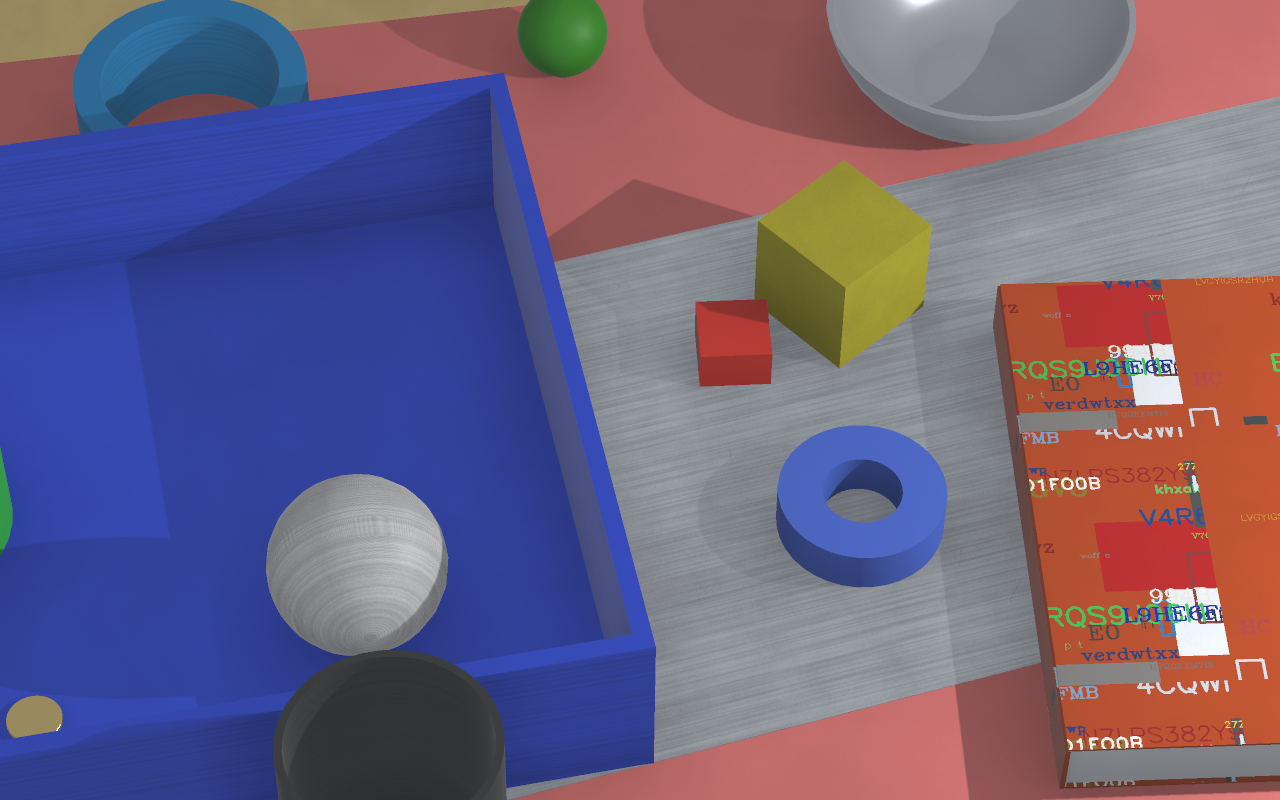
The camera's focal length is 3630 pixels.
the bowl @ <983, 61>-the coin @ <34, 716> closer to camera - the coin
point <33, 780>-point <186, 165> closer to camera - point <33, 780>
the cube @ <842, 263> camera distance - 1.5 m
